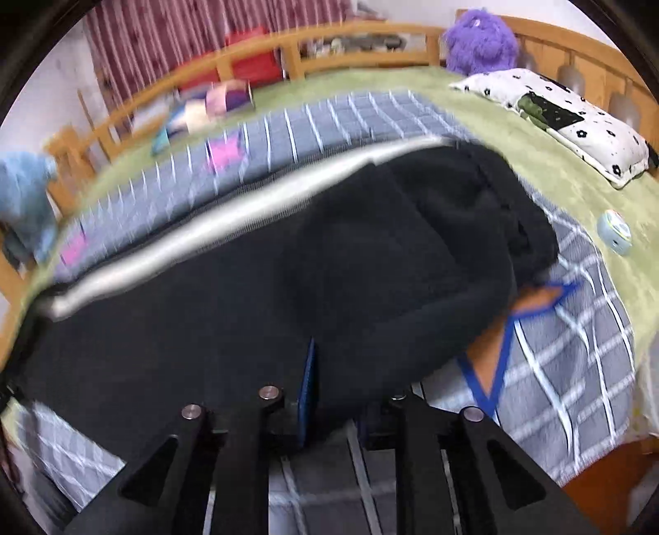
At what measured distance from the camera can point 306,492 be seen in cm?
11.1

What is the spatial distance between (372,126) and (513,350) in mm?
382

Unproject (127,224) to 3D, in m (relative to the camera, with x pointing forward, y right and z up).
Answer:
(0.341, -0.378, 0.100)

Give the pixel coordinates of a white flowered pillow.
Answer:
(568,119)

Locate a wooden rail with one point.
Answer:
(338, 32)

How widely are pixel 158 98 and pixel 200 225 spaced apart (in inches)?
84.80

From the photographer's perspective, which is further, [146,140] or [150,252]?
[146,140]

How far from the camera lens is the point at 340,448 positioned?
4.89 inches

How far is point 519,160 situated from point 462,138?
9.8cm

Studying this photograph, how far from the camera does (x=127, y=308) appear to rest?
204mm

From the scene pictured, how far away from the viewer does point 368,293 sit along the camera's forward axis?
0.457ft

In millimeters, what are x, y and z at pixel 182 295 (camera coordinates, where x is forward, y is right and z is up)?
(196, -134, -14)

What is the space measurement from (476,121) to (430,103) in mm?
110

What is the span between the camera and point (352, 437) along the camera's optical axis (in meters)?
0.127

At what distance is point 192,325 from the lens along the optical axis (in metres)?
0.172

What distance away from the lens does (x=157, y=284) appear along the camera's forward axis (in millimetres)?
214

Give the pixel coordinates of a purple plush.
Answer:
(482,37)

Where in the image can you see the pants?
[329,280]

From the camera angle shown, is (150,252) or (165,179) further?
(165,179)

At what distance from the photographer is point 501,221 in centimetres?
13.7

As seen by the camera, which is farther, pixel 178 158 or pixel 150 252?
pixel 178 158
